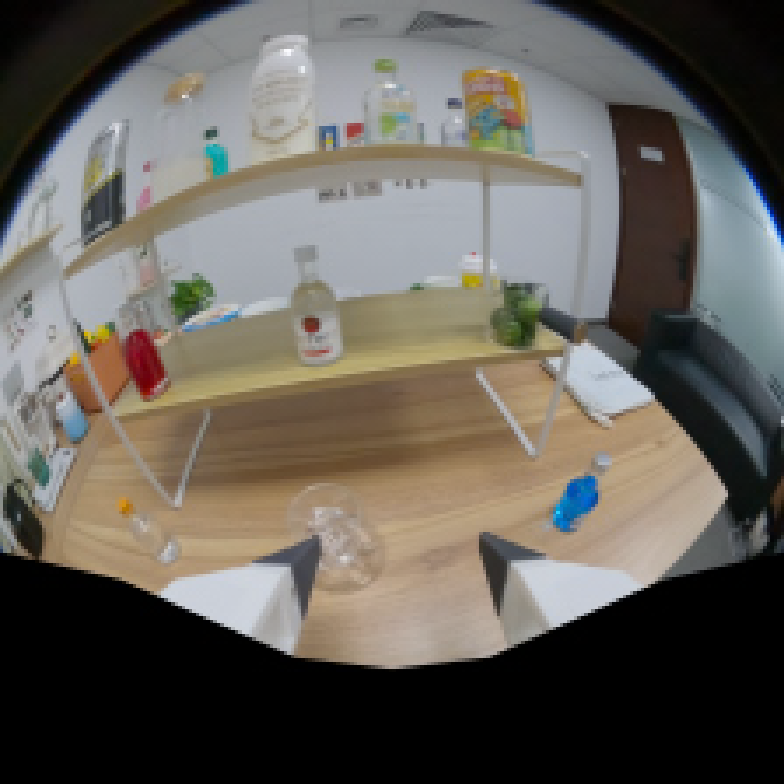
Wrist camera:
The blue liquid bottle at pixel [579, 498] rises 10 cm from the tabletop.
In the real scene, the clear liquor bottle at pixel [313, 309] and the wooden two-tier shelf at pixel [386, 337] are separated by 9 cm, point to point.
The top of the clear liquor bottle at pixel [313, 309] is 25 cm above the tabletop.
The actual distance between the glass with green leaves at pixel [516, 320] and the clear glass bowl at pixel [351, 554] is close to 24 cm.
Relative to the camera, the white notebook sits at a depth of 46 cm.
